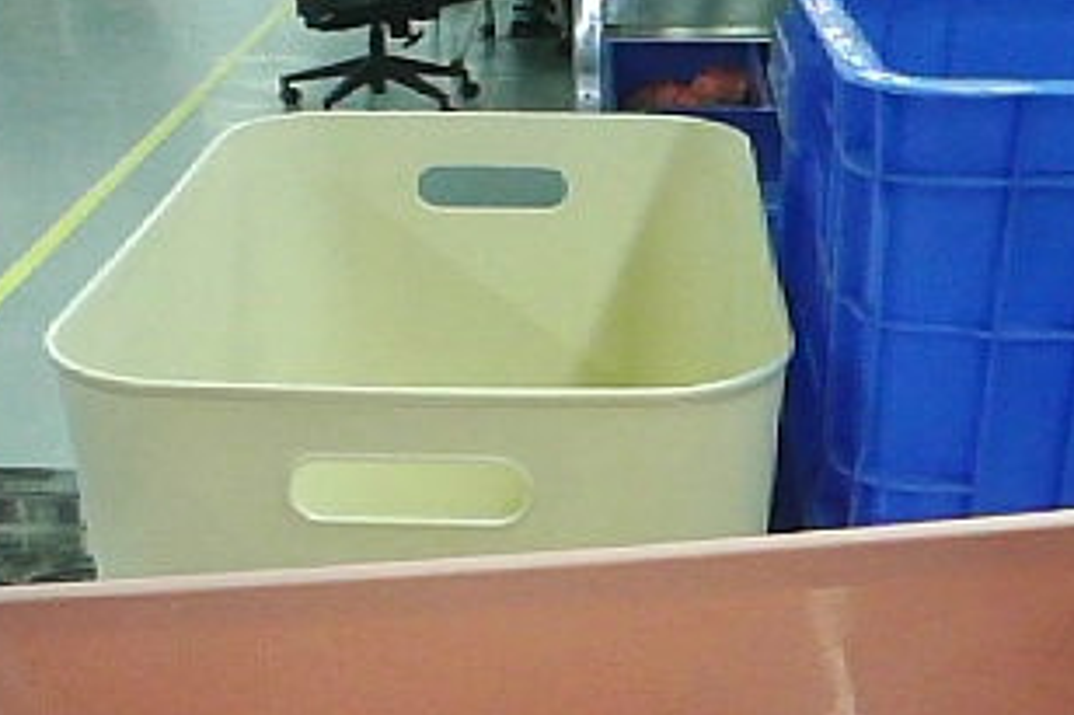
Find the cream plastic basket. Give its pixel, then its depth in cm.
(273, 340), 88.1 cm
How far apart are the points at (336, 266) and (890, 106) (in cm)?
42.9
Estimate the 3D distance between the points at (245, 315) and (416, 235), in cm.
9.8
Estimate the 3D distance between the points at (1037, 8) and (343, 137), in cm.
34.0
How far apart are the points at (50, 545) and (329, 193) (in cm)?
25.5
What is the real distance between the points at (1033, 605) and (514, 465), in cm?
18.6
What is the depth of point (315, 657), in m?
0.424
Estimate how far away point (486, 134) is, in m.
0.862
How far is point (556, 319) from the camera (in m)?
0.900
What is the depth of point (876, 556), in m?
0.402
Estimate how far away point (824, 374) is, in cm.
59.3
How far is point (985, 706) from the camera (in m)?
0.462
